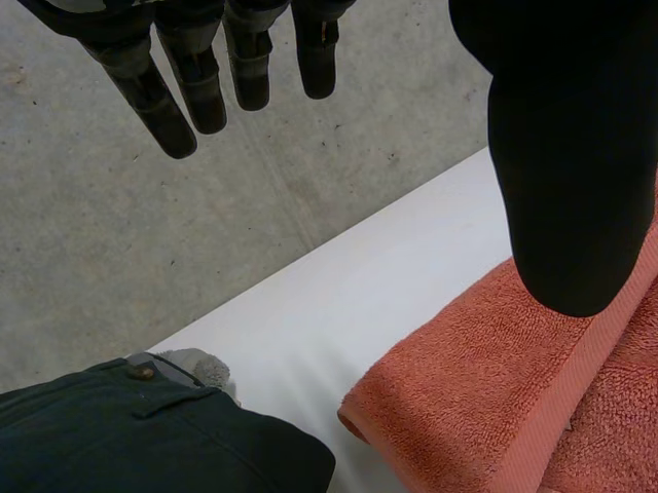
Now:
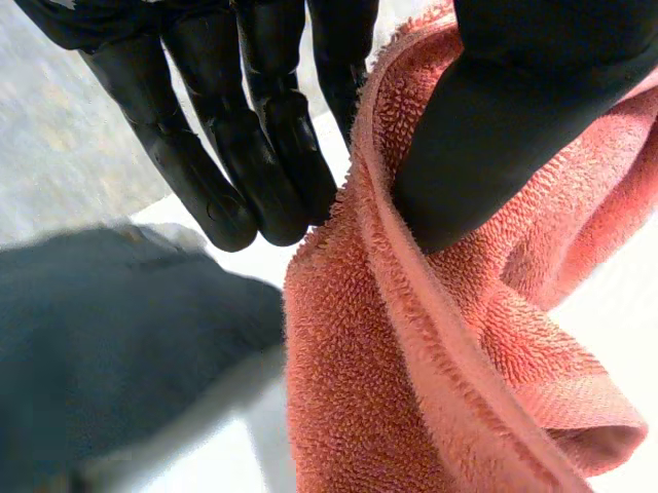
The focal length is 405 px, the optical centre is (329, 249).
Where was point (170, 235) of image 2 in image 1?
[185, 363]
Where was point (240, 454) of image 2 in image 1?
out of view
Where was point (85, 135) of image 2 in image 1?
[114, 262]
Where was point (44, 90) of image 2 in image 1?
[79, 225]
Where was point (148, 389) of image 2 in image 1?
out of view
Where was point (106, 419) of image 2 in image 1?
out of view
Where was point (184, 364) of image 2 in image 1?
out of view
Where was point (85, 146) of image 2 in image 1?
[113, 273]
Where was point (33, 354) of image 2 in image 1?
out of view
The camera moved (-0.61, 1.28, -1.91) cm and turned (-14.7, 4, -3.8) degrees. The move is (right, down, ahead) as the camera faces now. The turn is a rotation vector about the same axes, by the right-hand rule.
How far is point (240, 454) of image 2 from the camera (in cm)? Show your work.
In image 1: out of view, so can't triangulate
Depth: about 23.2 cm
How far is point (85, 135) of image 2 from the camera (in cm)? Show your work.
In image 1: (114, 262)
Lens distortion: small
Without the rotation = (114, 262) rotated by (14.7, -4, 3.8) degrees = (72, 138)
Disparity in x = 72 - 85 = -13 px
Pixels from centre = 72 - 329 = -257 px
Depth = (focal length * move right - pixels from centre * move ahead) / disparity = (405 * (-0.61) - (-257) * (-1.91)) / (-13) = (-247.05 - 490.87) / (-13) = -737.92 / (-13) = 56.8 cm
